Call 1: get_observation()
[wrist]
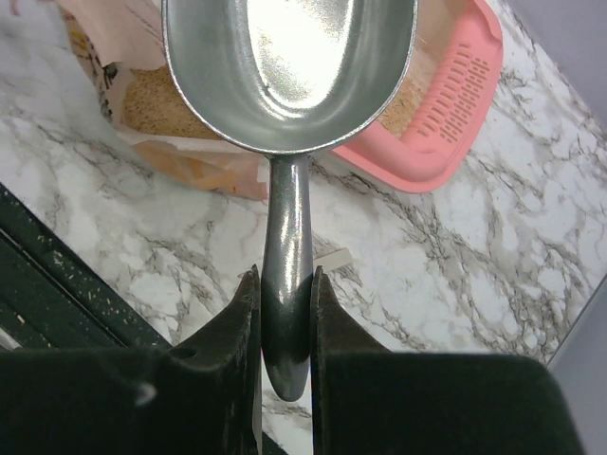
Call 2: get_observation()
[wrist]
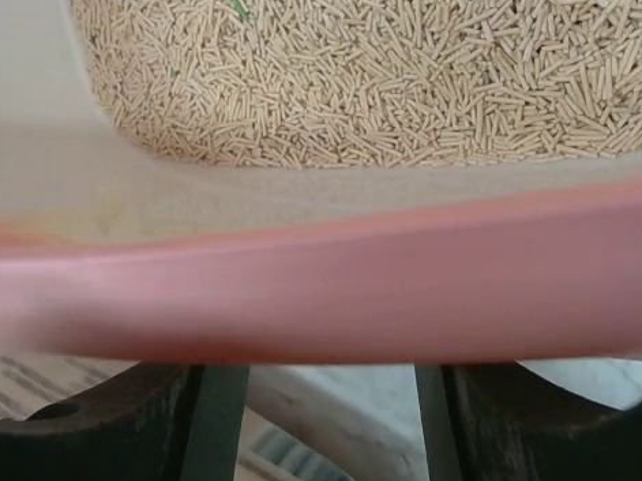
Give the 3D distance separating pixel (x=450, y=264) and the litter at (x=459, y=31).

10.4 centimeters.

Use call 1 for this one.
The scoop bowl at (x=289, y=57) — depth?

14.7 centimeters.

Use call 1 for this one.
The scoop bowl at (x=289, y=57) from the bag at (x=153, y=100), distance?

12.1 centimeters.

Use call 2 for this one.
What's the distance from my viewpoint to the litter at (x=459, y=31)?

15.4 centimeters.

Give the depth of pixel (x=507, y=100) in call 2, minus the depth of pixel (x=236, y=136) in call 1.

3.0 centimeters.

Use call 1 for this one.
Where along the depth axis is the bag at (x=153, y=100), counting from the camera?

22.9 centimeters.

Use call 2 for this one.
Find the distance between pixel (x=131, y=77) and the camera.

20.3 centimeters.

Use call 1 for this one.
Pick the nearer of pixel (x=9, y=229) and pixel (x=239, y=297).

Pixel (x=239, y=297).

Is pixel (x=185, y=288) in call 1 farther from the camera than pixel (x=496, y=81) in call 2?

Yes.

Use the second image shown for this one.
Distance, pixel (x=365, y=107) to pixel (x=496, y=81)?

4.2 centimeters.

